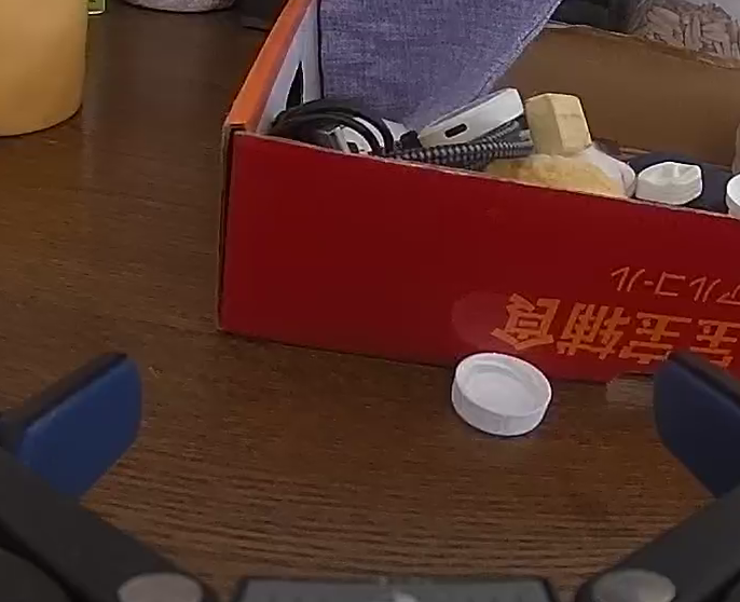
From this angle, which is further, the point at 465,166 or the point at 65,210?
the point at 65,210

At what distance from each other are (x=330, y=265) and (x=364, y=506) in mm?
71

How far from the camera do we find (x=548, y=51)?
421 mm

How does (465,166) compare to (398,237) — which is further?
(465,166)

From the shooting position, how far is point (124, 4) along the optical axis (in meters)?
0.548

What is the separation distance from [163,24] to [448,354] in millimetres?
380

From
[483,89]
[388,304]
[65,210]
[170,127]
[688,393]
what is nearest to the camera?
[688,393]

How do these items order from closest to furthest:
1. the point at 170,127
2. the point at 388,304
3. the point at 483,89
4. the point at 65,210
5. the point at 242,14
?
the point at 388,304, the point at 65,210, the point at 483,89, the point at 170,127, the point at 242,14

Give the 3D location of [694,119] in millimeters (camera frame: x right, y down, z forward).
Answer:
(191, -102, 439)

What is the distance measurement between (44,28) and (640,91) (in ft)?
1.053

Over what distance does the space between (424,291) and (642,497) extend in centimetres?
9.0

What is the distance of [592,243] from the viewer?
22.9 centimetres

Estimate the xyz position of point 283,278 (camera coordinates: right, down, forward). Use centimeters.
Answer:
(-2.6, -0.6, 24.1)

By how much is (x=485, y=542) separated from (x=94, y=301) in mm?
148

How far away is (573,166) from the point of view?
0.869 feet

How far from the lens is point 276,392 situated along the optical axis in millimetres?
241

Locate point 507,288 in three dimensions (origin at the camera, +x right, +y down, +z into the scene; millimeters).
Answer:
(41, -3, 240)

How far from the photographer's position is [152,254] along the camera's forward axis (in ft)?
0.949

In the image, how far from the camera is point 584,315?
0.246 metres

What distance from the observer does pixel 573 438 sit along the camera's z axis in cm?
24.2

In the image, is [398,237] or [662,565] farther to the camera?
[398,237]

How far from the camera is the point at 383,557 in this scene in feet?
0.641

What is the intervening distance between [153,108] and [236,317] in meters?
0.194
